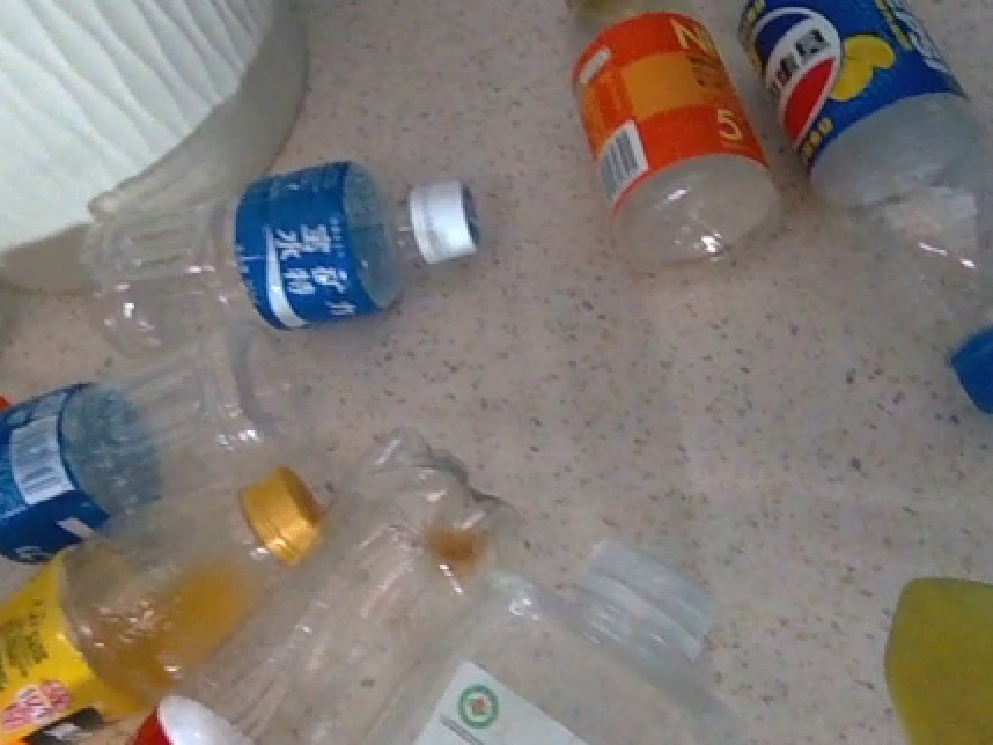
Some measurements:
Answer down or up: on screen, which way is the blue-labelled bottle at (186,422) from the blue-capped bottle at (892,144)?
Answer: down
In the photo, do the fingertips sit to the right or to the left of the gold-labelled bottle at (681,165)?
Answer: left
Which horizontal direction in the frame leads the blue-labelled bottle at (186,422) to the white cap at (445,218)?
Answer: right
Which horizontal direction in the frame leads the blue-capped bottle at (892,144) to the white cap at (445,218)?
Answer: left
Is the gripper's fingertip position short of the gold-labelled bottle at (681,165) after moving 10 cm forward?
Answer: yes
